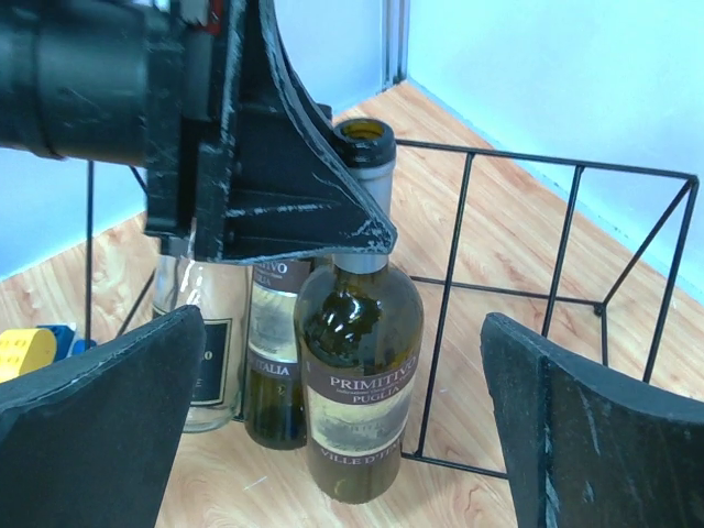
Give me the range from the camera to the dark green wine bottle seen at 275,420. I need it in cm. Number only. 39.9
Can you see if the dark green wine bottle seen at 275,420 is left of the fingertips? Return a boolean. true
How much further along its pointing direction must the tool tip go to reach the level of the labelled bottle seen at 359,303 in cm? Number only. 5.6
how far in front of the tool tip is the yellow block seen at 25,345, along the approach
I need it in cm. Number only. 13.1
left/right distance from the fingertips to the yellow block seen at 25,345
I need it in cm. Number only. Count left as positive. 30.0
What's the horizontal offset of the labelled bottle seen at 359,303 from the tool tip in this view in cm? Number only. Positive means left. -0.6
